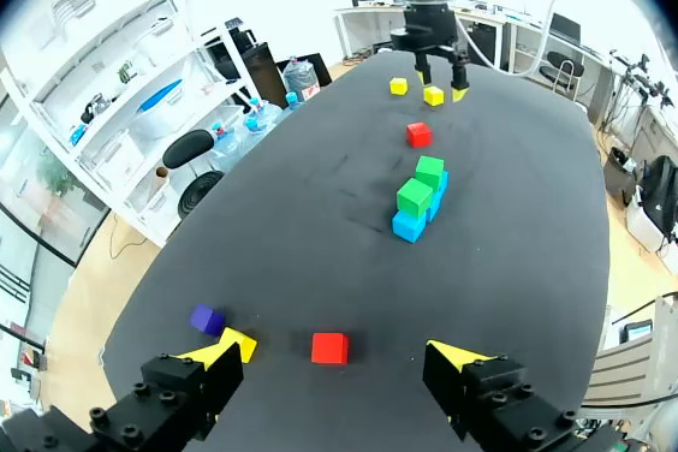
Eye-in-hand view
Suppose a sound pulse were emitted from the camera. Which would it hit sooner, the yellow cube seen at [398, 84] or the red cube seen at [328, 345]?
The red cube.
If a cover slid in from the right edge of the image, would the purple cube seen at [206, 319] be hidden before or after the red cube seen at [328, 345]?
After.
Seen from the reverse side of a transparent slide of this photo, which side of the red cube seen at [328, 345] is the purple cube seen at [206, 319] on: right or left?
Right.
